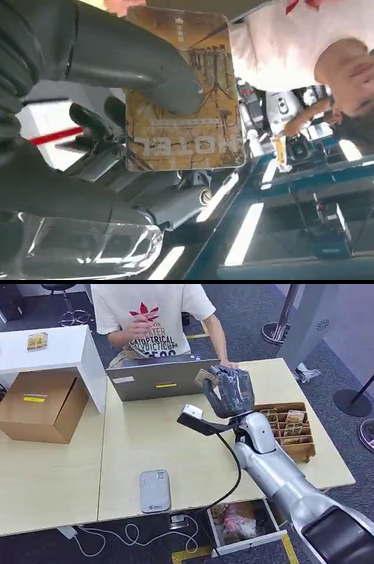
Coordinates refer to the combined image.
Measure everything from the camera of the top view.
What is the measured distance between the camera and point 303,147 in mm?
1900

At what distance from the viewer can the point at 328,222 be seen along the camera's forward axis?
1.774 m

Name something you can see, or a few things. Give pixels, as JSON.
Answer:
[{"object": "brown-gold card", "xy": [183, 130]}]

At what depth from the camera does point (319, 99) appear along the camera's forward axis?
1753 millimetres

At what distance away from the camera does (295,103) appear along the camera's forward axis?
70.24 inches

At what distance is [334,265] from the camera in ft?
6.063

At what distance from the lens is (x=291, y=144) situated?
1.920 metres

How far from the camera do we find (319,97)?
1.777 m
